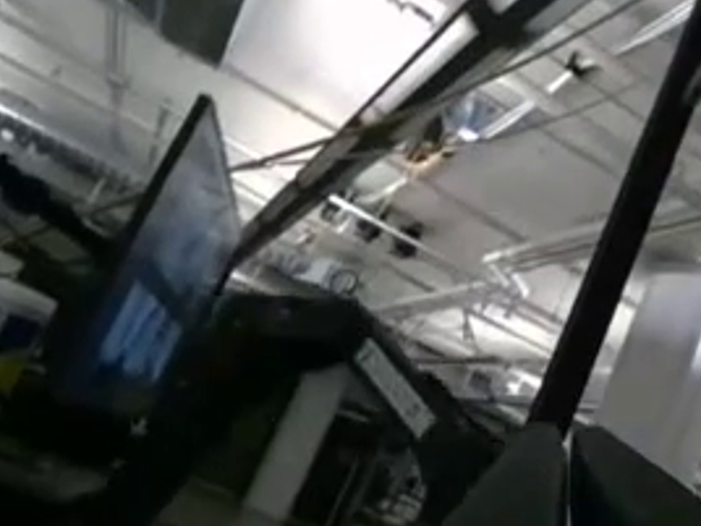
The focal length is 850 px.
pixel (364, 357) observed depth = 0.67 m.
proximity winner pixel (66, 252) vs pixel (333, 257) = Pixel (66, 252).
farther object (pixel (30, 215) | pixel (98, 119)) = Pixel (98, 119).
nearer of pixel (262, 328) and pixel (474, 231) = Pixel (262, 328).
